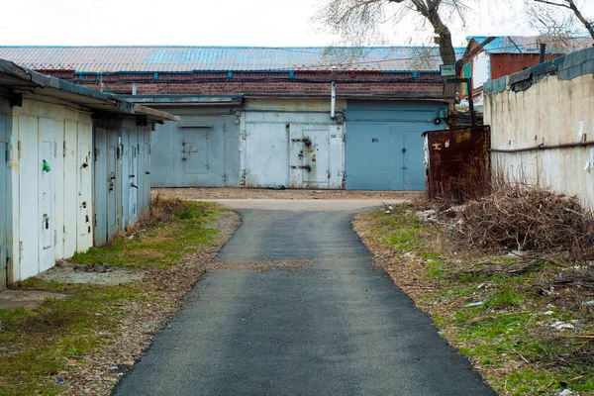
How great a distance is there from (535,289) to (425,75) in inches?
796

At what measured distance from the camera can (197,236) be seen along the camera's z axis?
614 inches

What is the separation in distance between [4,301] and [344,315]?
13.0 ft

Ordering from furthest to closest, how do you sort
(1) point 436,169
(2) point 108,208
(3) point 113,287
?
1. (1) point 436,169
2. (2) point 108,208
3. (3) point 113,287

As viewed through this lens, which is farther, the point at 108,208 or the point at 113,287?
the point at 108,208

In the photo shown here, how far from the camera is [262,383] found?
6.01m

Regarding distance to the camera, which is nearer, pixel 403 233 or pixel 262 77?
pixel 403 233

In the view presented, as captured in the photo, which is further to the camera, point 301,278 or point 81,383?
point 301,278

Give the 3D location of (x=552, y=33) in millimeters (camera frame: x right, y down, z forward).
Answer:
(9387, -6046, 27359)

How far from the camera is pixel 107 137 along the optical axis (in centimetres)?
1480

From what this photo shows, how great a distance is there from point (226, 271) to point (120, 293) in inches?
91.8

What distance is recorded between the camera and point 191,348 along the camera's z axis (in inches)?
279

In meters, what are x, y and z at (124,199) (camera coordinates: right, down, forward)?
(-3.74, 0.03, 16.14)

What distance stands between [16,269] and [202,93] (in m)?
18.2

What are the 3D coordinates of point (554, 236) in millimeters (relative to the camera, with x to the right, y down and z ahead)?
(3746, 554, 10836)

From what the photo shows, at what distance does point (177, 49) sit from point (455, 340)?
26.2 meters

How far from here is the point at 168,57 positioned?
30375 mm

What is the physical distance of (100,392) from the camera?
5742 mm

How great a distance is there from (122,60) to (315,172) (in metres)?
9.52

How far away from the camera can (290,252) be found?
13.6m

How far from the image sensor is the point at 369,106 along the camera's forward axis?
27.0 meters

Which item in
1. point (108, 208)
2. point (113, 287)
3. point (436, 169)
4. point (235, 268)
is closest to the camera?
point (113, 287)

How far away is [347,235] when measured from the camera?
1583 cm
